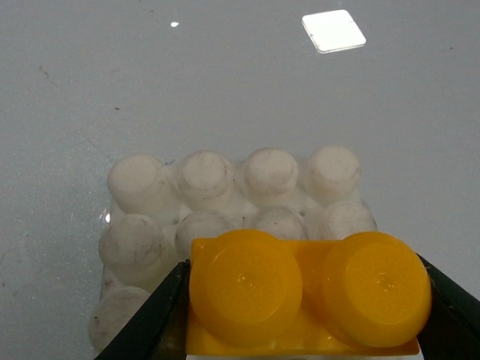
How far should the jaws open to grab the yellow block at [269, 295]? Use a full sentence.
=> The width across the yellow block at [269, 295] works out to 2.7 centimetres.
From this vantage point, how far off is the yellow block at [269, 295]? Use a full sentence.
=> The depth of the yellow block at [269, 295] is 7.8 centimetres.
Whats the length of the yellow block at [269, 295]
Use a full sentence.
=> End to end, the yellow block at [269, 295] spans about 5.5 centimetres.
